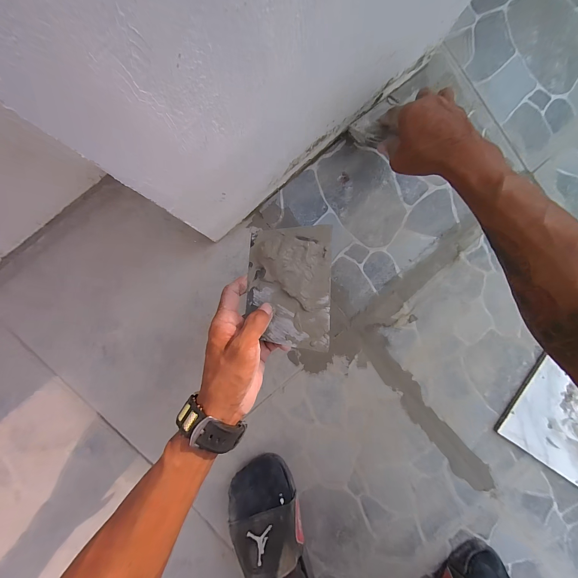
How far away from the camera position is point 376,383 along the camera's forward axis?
1.453 feet

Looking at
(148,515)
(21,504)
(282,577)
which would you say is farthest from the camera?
(21,504)

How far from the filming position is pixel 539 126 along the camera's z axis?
0.42m

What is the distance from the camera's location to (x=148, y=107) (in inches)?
5.11

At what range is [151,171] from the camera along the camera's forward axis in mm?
169

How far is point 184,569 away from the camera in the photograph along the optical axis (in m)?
0.42

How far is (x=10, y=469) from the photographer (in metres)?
0.38

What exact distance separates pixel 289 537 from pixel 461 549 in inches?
12.59

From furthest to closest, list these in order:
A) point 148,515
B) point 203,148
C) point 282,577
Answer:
point 282,577 > point 148,515 > point 203,148

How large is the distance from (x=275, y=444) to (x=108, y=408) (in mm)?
271

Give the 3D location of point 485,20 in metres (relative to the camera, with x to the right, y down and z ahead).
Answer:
(0.310, -0.422, 0.405)

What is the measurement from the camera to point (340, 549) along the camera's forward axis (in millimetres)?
433

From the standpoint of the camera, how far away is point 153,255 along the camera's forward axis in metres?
0.41

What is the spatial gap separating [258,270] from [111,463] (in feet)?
1.36

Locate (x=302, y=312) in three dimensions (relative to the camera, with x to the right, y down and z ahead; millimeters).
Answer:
(15, 26, 281)

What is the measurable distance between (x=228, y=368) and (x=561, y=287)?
0.947ft

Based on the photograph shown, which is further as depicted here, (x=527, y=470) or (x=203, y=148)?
(x=527, y=470)

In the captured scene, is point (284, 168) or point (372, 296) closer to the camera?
point (284, 168)

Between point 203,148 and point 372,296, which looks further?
point 372,296

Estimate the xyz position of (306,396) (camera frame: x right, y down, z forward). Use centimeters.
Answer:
(3.0, 18.4, 43.8)

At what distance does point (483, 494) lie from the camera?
45.6cm

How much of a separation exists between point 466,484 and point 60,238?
0.78m

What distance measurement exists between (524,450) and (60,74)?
704 mm
